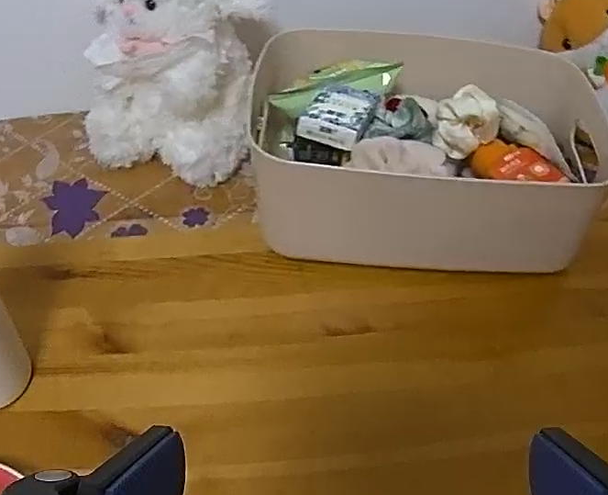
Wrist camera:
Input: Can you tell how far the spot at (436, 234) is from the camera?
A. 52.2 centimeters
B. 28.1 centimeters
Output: A. 52.2 centimeters
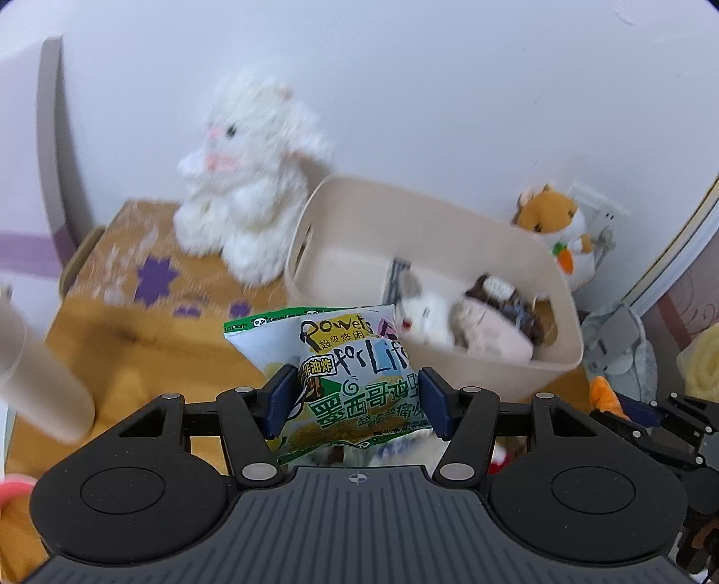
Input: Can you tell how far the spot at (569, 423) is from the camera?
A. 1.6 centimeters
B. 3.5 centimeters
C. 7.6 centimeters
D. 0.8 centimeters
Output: C. 7.6 centimeters
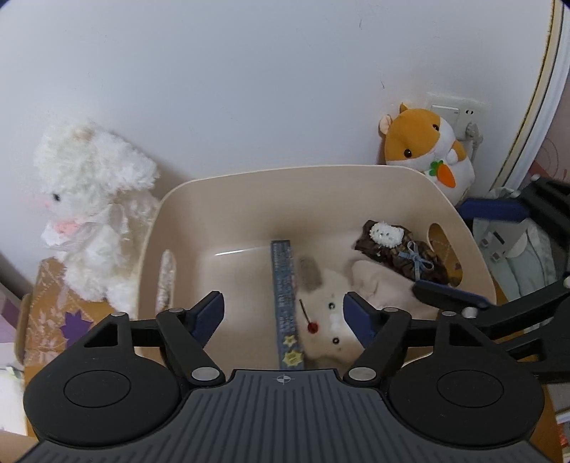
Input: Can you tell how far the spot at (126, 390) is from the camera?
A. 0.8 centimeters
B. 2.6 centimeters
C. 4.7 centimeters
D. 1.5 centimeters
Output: C. 4.7 centimeters
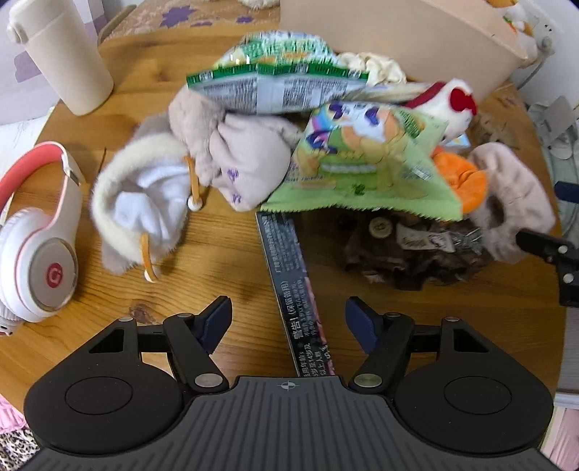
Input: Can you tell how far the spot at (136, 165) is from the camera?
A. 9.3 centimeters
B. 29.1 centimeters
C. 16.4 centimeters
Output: C. 16.4 centimeters
